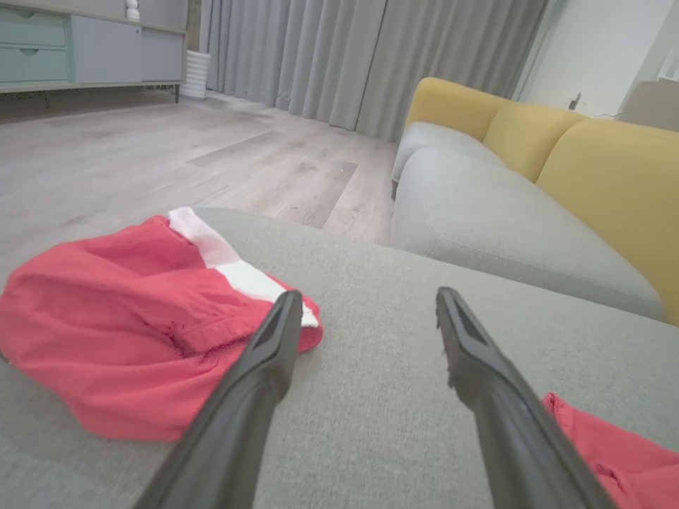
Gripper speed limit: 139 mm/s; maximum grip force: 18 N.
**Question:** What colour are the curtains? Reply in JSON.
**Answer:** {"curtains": "grey"}

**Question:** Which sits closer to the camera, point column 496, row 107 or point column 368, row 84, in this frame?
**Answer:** Point column 496, row 107.

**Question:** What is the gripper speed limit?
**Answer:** 139 mm/s

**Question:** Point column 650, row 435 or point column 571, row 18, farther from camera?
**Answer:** Point column 571, row 18.

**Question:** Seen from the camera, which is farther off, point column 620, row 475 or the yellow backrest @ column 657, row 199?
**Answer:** The yellow backrest @ column 657, row 199.

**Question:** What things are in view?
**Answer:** There are two pieces of red fabric, a gripper, a sofa, curtains, a cabinet and a white pot on a wooden floor.

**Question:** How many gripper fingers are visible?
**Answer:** Two gripper fingers are visible.

